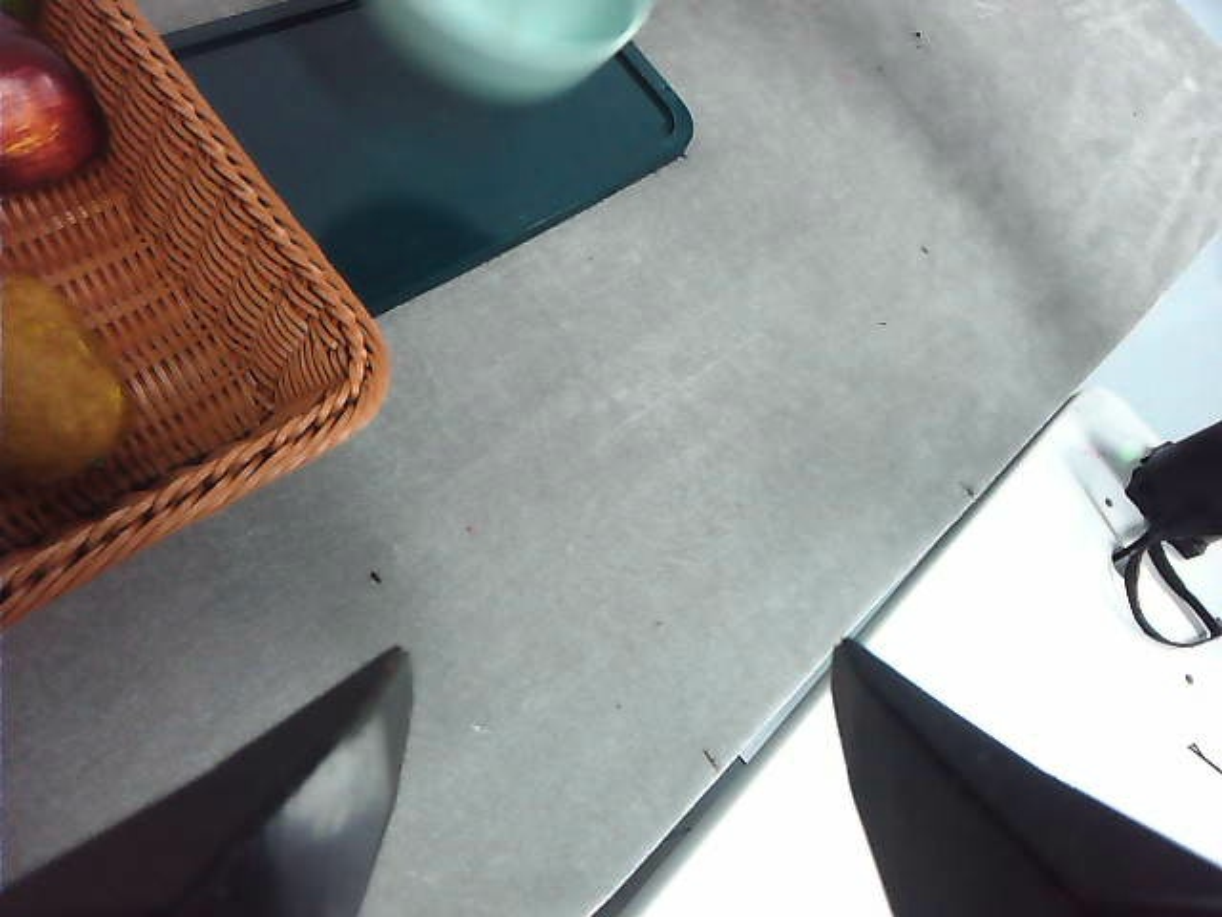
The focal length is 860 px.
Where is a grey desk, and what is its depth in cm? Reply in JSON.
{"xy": [726, 384], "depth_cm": 44.7}
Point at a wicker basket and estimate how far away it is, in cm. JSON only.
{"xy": [193, 344], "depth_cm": 34.6}
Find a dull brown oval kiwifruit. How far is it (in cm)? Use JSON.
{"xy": [50, 400], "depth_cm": 27.1}
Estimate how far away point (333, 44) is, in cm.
43.4
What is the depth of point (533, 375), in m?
0.408
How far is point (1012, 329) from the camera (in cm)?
54.8
